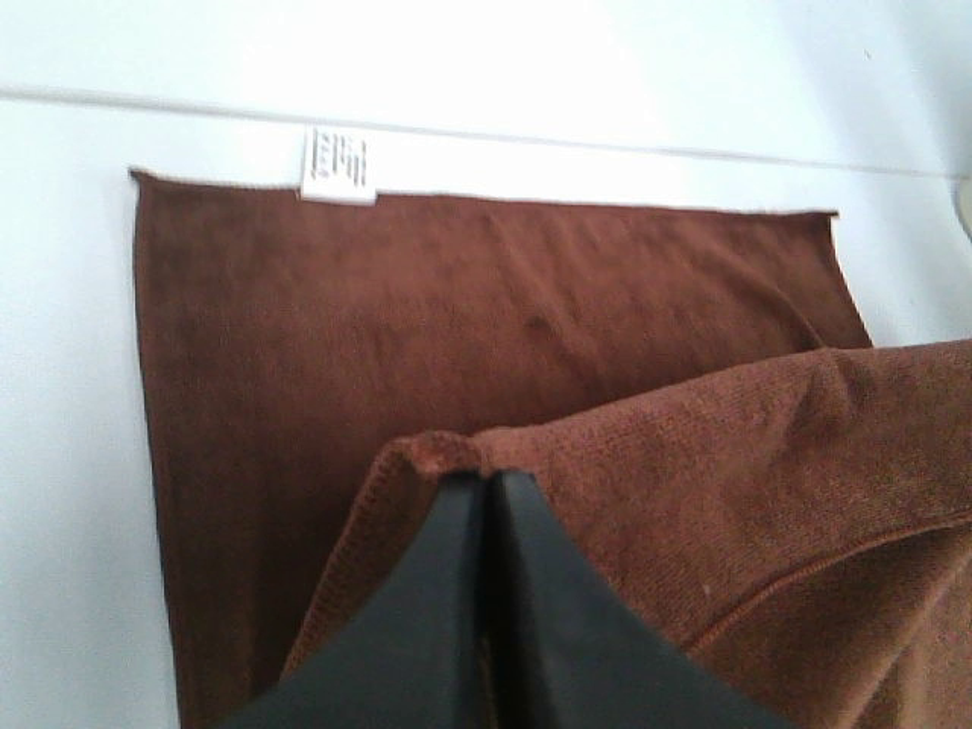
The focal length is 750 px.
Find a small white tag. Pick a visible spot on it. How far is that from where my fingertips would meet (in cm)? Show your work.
Where the fingertips would meet: at (482, 528), depth ≈ 12.1 cm
Small white tag: at (336, 152), depth ≈ 28.5 cm
Ahead = object depth − fingertip depth = 28.5 − 12.1 = 16.4 cm
Right of the fingertips ≈ -5.6 cm
Down from the fingertips ≈ -9.9 cm
Straight-line distance = √(ahead² + right² + down²) = √(16.4² + (-5.6)² + (-9.9)²) = 20.0 cm
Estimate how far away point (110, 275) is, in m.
0.230
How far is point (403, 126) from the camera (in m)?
0.305
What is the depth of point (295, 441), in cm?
23.2
